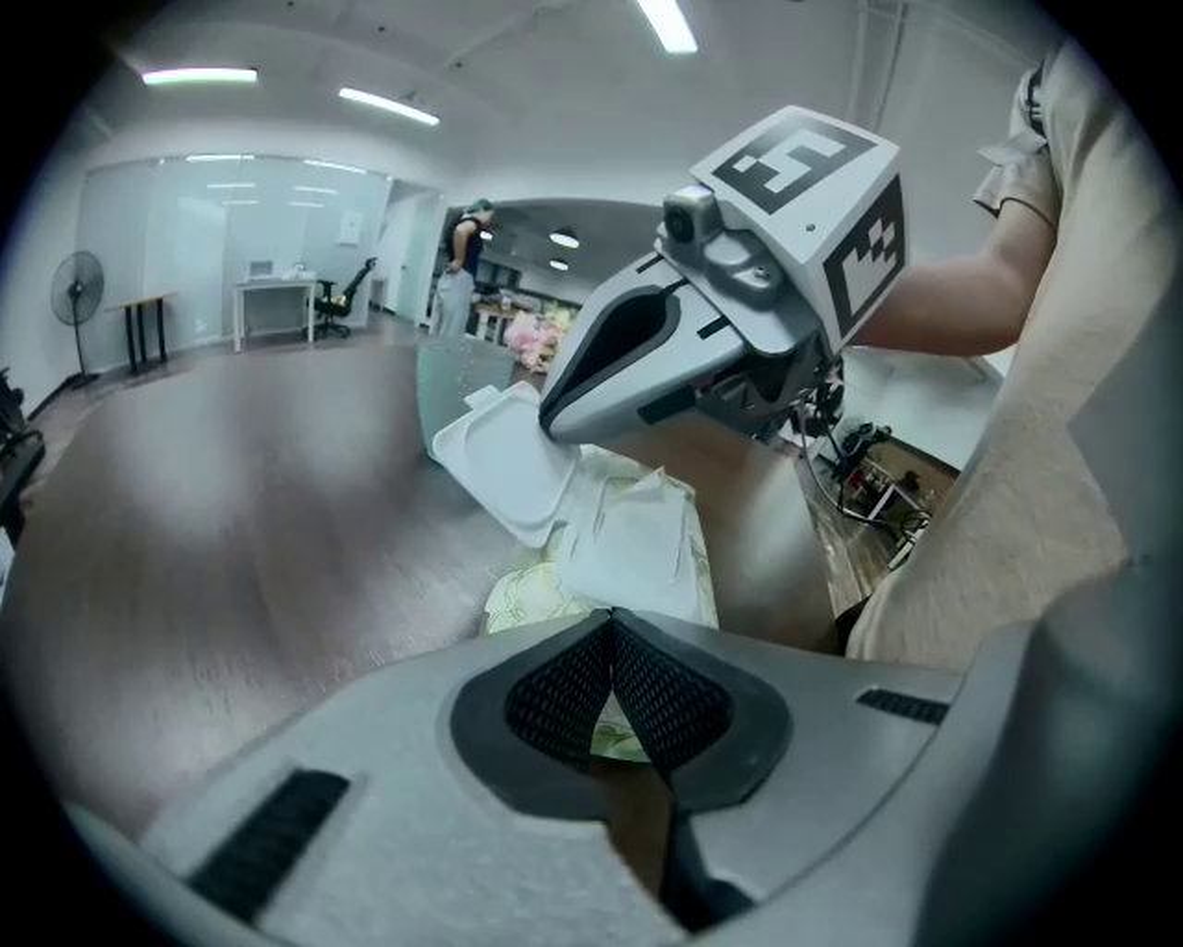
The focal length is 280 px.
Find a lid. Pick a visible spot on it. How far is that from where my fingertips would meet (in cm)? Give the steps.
Where the fingertips would meet: pixel (618, 601), depth ≈ 11.0 cm
Lid: pixel (500, 452), depth ≈ 12.0 cm
Forward = object depth − fingertip depth = 12.0 − 11.0 = 1.0 cm
Right of the fingertips ≈ -5.2 cm
Down from the fingertips ≈ -6.3 cm
Straight-line distance = √(forward² + right² + down²) = √(1.0² + (-5.2)² + (-6.3)²) = 8.2 cm
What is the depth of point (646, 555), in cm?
12.1
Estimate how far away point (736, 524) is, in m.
0.31
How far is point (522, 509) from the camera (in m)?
0.12
